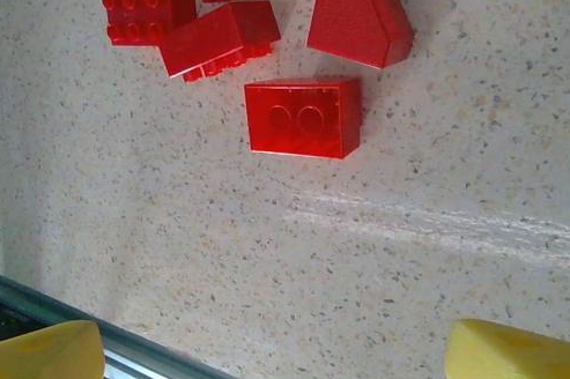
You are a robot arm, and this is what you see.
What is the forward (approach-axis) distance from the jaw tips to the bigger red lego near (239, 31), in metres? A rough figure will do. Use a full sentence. Only counting the approach direction, the bigger red lego near (239, 31) is forward of the fingertip plane by 0.13 metres.
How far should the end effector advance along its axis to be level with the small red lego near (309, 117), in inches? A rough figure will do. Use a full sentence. In the gripper's forward direction, the gap from the tips to the small red lego near (309, 117) measures 5 inches.
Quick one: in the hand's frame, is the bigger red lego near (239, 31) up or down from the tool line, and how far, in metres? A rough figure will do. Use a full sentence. The TCP, moving up or down in the gripper frame to center on the bigger red lego near (239, 31), needs to go 0.04 metres up.
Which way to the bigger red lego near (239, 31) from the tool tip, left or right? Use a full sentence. To line up with the bigger red lego near (239, 31), the gripper must shift left.
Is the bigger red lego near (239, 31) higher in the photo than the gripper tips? Yes.
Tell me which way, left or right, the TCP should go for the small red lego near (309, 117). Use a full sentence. To line up with the small red lego near (309, 117), the gripper must shift right.
